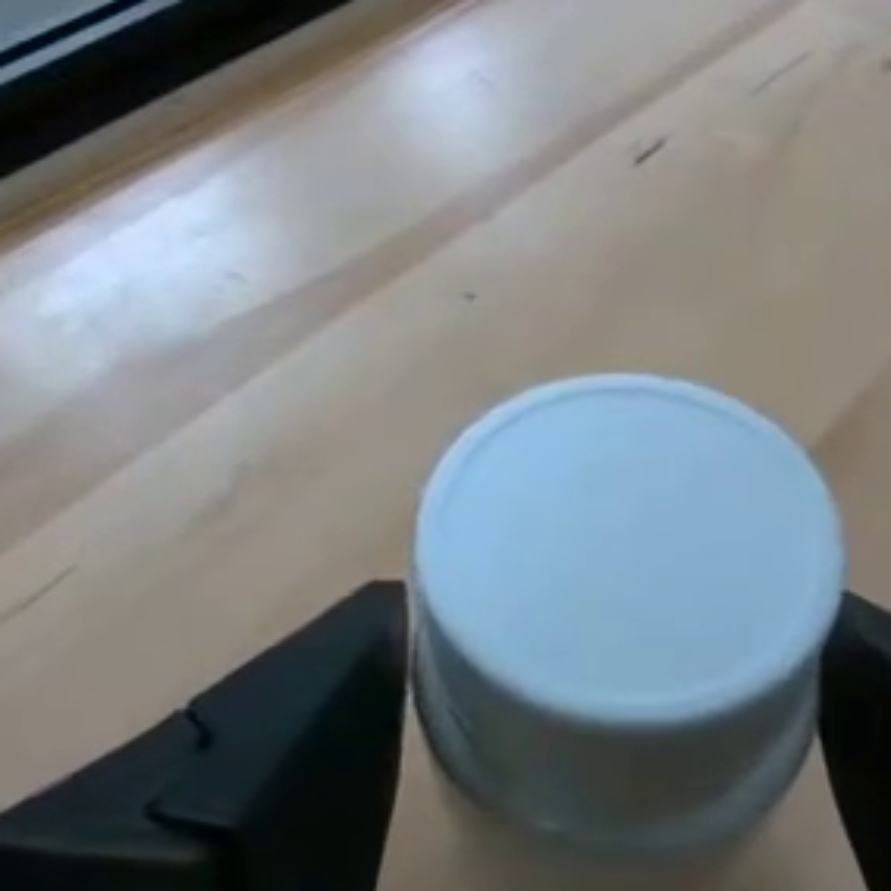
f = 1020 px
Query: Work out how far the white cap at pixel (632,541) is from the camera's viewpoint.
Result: 8.6 centimetres.
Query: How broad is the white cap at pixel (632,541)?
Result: 3.4 centimetres.
